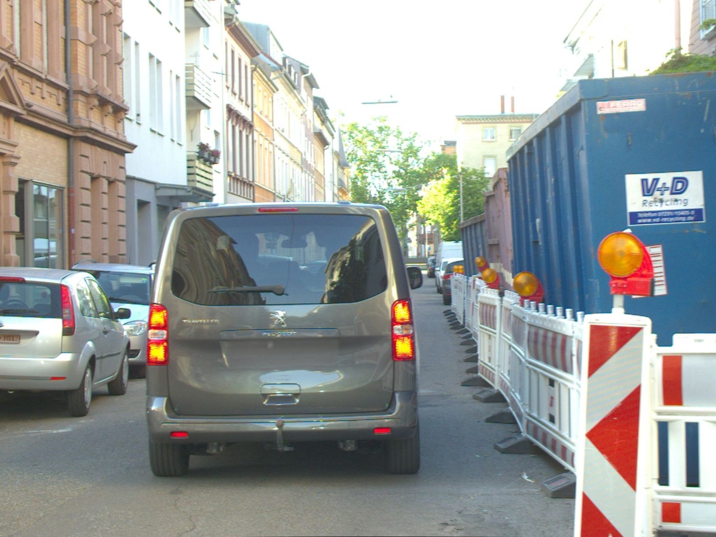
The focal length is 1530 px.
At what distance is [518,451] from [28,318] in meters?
5.56

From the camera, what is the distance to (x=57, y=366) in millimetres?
14917

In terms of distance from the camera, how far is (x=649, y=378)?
22.6 feet

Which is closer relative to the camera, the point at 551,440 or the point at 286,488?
the point at 286,488

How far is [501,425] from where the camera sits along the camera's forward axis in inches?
547

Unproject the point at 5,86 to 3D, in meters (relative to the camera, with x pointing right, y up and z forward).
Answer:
(-5.59, 2.86, 24.31)

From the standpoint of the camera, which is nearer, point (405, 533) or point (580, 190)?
point (405, 533)

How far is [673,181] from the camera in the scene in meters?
8.83

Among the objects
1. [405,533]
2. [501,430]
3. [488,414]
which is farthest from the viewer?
[488,414]

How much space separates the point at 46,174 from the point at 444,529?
20.8 metres

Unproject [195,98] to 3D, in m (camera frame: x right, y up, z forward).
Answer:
(-4.95, 5.17, 46.81)

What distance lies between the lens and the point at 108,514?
908 cm

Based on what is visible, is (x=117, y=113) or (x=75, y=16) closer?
(x=75, y=16)

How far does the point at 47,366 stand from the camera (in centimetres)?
1490

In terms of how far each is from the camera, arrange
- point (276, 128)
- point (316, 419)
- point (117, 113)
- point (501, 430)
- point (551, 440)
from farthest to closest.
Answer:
point (276, 128) → point (117, 113) → point (501, 430) → point (551, 440) → point (316, 419)

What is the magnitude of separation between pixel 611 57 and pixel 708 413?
65.5 m

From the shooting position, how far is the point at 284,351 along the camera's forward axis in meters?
9.79

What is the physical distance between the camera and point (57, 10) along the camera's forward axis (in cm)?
2917

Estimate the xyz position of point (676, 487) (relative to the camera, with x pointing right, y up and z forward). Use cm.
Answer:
(183, -125, 881)

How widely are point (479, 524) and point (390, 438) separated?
1.15 metres

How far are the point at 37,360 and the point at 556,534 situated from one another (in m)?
7.71

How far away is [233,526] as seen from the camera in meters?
8.65

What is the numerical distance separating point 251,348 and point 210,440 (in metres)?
0.63
